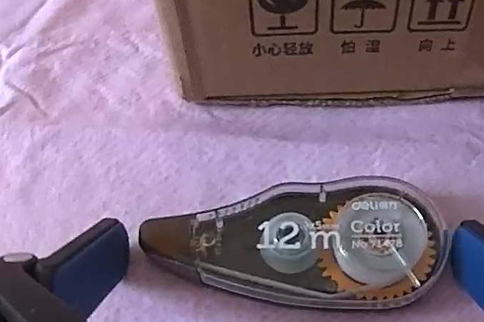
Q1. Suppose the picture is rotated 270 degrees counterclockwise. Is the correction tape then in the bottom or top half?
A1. Bottom

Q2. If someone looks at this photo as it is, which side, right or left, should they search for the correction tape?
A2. Right

